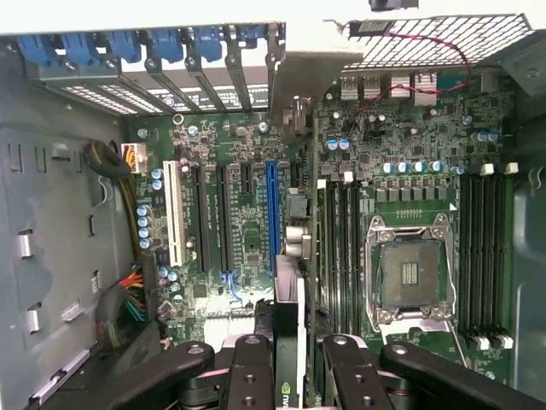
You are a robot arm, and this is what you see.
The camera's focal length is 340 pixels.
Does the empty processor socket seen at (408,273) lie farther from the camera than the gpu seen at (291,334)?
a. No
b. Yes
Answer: b. Yes
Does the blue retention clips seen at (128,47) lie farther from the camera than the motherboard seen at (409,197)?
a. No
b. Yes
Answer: a. No
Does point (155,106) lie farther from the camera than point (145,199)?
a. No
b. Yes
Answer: a. No
